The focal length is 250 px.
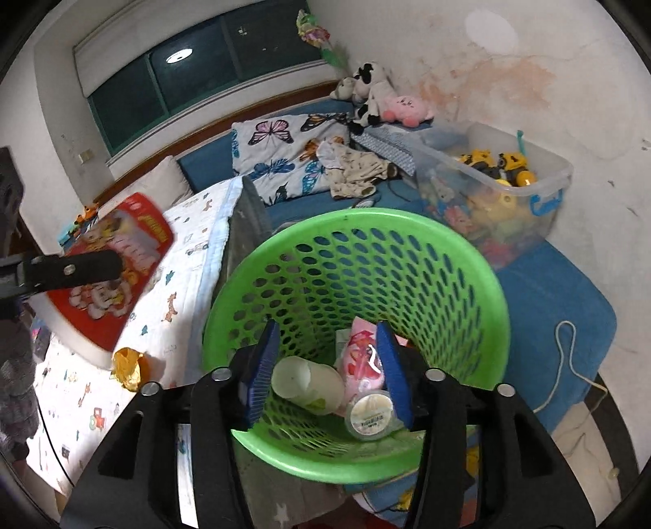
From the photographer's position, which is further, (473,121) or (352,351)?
(473,121)

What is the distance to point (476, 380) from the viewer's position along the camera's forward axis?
14.5 centimetres

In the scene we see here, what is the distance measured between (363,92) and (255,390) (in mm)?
1285

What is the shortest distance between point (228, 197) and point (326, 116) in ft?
2.893

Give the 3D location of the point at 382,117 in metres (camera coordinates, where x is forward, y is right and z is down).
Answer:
(0.972, 0.247, -0.647)

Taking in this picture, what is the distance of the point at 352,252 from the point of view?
31.9 cm

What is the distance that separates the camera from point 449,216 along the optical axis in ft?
2.063

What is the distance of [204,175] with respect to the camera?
1.164 m

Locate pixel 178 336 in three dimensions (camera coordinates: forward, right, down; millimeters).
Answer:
(231, -162, 81)

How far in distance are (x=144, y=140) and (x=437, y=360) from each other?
7.524 ft

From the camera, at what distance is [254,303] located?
27.4 cm

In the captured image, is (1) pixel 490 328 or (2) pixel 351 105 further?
(2) pixel 351 105

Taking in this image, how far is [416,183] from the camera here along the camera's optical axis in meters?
0.881

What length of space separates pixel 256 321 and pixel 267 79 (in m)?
1.955

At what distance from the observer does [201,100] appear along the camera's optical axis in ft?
4.955

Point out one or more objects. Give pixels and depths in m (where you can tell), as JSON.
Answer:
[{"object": "green basket", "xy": [427, 236], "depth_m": 0.252}, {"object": "clear tub", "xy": [368, 415]}, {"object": "bed", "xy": [183, 261], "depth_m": 0.344}]

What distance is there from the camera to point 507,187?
364mm

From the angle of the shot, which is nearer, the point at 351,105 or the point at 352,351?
the point at 352,351
